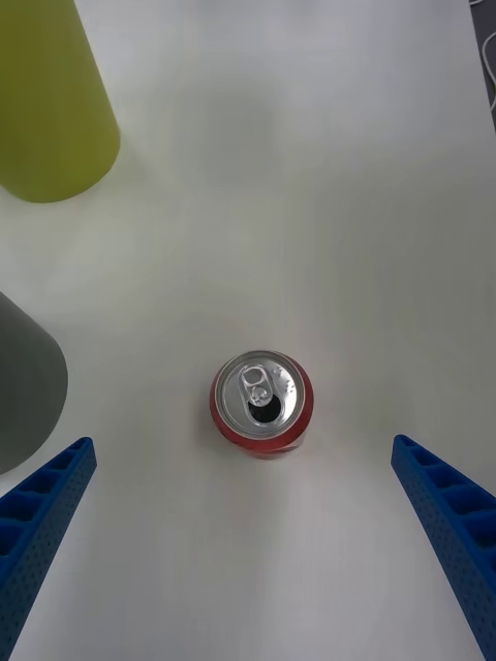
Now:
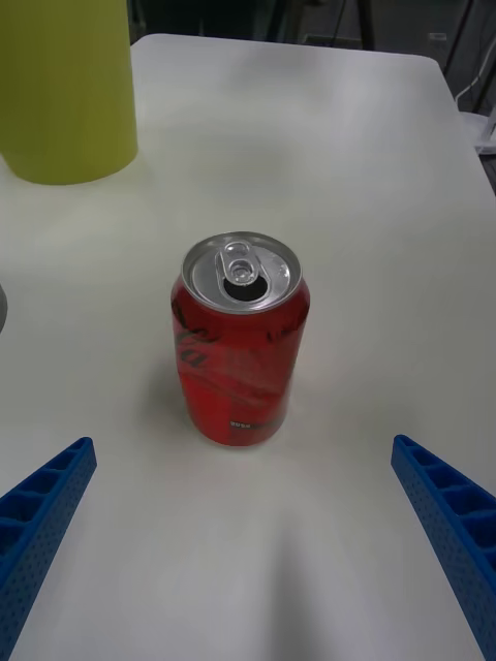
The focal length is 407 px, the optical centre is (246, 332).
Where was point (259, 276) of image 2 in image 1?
[274, 395]
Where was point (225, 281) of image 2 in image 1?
[249, 404]
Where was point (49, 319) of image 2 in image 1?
[97, 362]
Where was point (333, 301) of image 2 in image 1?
[333, 301]
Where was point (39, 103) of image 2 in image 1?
[19, 142]
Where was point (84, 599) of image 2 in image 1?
[189, 576]
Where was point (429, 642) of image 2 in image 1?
[412, 574]
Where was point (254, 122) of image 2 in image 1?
[231, 61]
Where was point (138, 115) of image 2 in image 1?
[105, 75]
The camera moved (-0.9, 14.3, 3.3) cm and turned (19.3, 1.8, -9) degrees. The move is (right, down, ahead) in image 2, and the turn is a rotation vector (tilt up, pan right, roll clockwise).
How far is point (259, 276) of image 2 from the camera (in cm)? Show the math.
In image 1: (274, 395)
Lens distortion: small
Corrected for the turn = (274, 395) rotated by (-19.3, -1.8, 9) degrees = (241, 552)
Disparity in y = 552 - 276 = 276 px
Pixels from centre = 552 - 332 = 220 px
Depth = (focal length · move down - pixels from centre · move ahead) / disparity = (407 · 14.3 - 220 · 3.3) / 276 = (5820.1 - 726) / 276 = 5094.1 / 276 = 18.5 cm
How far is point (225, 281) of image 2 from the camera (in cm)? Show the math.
In image 1: (249, 404)
Lens distortion: small
Corrected for the turn = (249, 404) rotated by (-19.3, -1.8, 9) degrees = (211, 559)
Disparity in y = 559 - 281 = 278 px
Pixels from centre = 559 - 332 = 227 px
Depth = (focal length · move down - pixels from centre · move ahead) / disparity = (407 · 14.3 - 227 · 3.3) / 278 = (5820.1 - 749.1) / 278 = 5071 / 278 = 18.2 cm
